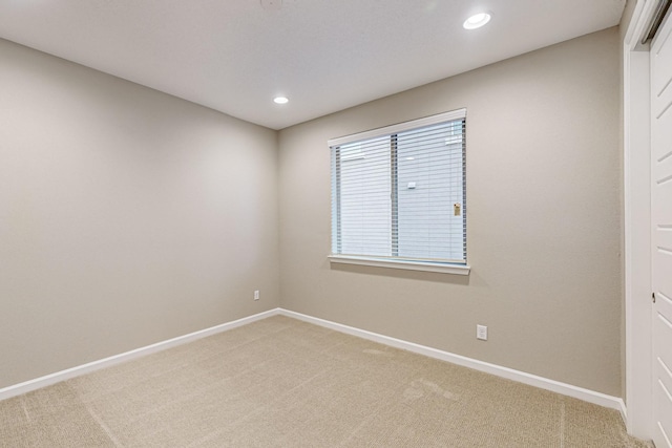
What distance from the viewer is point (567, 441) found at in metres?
1.75

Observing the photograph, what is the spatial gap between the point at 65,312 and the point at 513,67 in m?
4.13

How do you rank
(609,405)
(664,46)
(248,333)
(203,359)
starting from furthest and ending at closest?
(248,333), (203,359), (609,405), (664,46)

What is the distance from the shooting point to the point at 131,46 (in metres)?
2.27

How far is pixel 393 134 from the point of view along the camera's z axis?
126 inches

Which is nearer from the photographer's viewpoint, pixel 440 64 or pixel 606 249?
pixel 606 249

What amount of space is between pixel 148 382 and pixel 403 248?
2549mm

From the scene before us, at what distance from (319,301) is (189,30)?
3.00 meters

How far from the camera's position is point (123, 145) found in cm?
281

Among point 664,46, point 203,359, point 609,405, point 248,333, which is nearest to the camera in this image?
point 664,46

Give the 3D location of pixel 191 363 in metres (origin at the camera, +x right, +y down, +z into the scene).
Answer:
(-1.32, 1.27, 2.77)

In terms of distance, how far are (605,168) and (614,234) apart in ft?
1.50

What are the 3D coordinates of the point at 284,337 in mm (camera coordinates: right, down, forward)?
(-582, 1270, 3398)

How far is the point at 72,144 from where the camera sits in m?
2.52

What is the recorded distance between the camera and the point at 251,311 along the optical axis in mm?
3938

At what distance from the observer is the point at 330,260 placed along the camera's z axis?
12.3ft

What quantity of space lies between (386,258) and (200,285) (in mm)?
2106

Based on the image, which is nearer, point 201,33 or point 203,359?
point 201,33

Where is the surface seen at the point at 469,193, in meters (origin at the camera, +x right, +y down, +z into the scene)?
(1.18, -0.27, 2.67)

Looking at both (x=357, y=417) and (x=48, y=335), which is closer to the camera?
(x=357, y=417)

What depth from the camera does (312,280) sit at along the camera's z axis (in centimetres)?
391

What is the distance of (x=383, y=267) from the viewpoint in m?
3.24

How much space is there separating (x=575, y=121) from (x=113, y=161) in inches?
149
